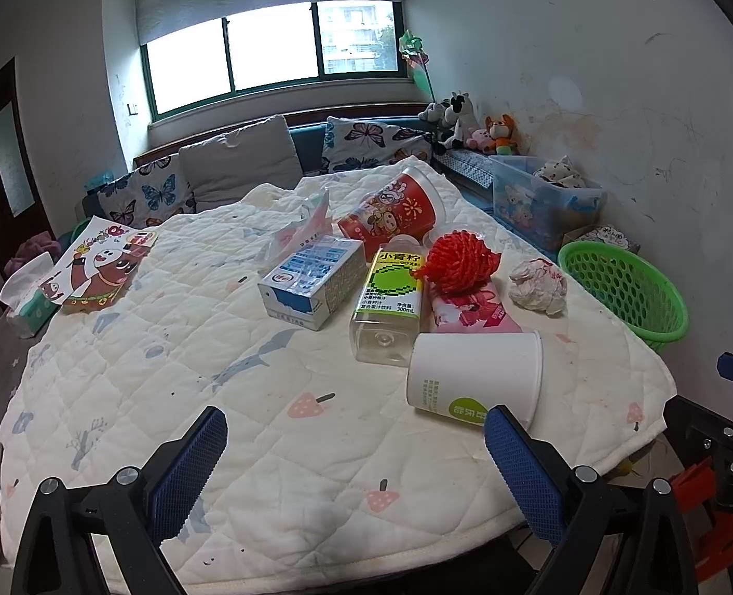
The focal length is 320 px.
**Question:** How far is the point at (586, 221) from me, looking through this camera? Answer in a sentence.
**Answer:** The camera is 939 mm from the point at (586, 221).

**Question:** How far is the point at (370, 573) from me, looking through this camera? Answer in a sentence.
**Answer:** The camera is 132 mm from the point at (370, 573).

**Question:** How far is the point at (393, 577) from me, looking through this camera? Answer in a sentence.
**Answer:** The camera is 137 mm from the point at (393, 577).

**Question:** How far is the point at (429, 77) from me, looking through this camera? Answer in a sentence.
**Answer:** The camera is 1838 mm from the point at (429, 77).

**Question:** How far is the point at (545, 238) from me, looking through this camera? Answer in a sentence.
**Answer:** The camera is 995 mm from the point at (545, 238).

